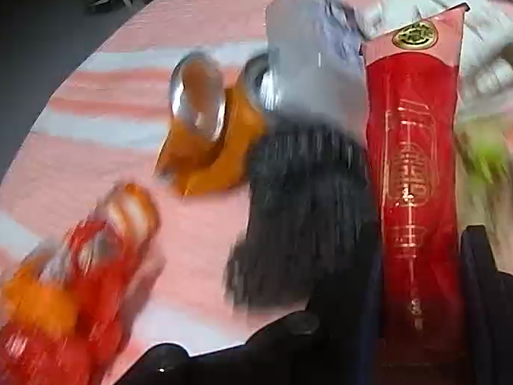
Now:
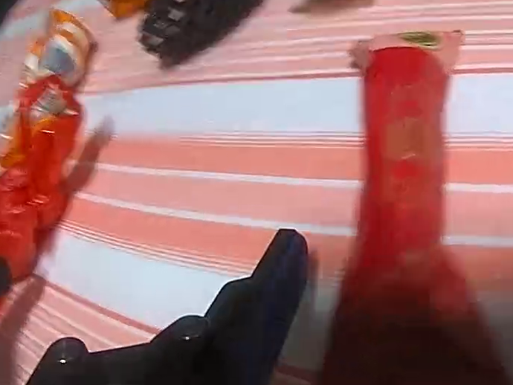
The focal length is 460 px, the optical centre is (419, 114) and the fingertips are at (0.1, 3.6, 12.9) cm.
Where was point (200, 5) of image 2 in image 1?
[292, 281]
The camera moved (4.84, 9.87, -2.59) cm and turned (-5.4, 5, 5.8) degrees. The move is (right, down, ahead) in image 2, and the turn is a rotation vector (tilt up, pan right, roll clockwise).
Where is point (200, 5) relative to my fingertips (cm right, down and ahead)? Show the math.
In image 1: (292, 281)
Lens distortion: too large to triangulate
Depth ≈ 18.3 cm
Right of the camera ≈ -9.7 cm
Down from the camera ≈ -4.8 cm
Offset = (right, down, depth) - fingertips = (-9.7, -4.8, 18.3) - (0.1, 3.6, 12.9) = (-9.8, -8.4, 5.4) cm
Between the fingers? no
